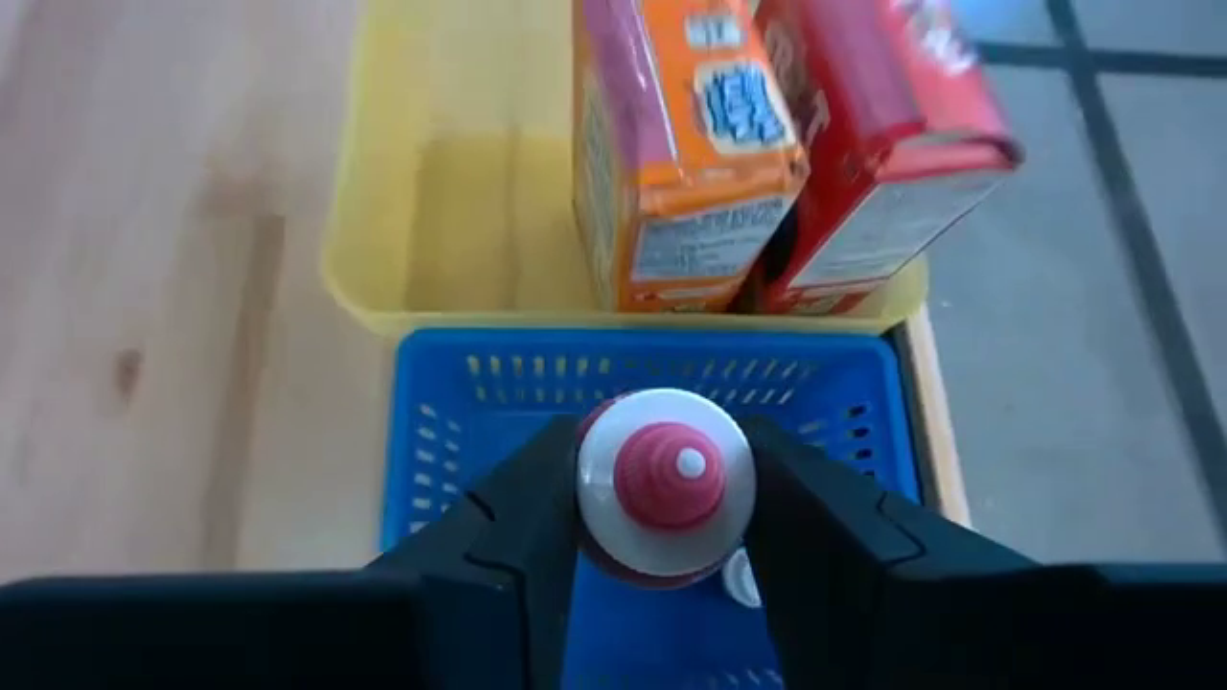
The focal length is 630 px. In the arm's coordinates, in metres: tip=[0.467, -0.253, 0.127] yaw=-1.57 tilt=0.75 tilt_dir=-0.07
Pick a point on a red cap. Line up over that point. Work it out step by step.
Red cap: at (652, 476)
Where the gripper would land: (672, 448)
Offset right in the picture ≈ -0.007 m
Offset up in the picture ≈ -0.008 m
Picture right, in the arm's axes = (cos(yaw), sin(yaw)) = (cos(-1.57), sin(-1.57)) = (0.001, -1.000)
Picture up, in the arm's axes = (-sin(yaw), cos(yaw)) = (1.000, 0.001)
Move = offset right × picture right + offset up × picture up = -0.007 × (0.001, -1.000) + (-0.008) × (1.000, 0.001) = (-0.008, 0.007) m
Target = tip + move = (0.467, -0.253) + (-0.008, 0.007) = (0.459, -0.246) m
Distance to move = √((-0.008)² + 0.007²) = 0.011 m
Lined up already (within 0.02 m)? 0.011 < 0.02, so yes
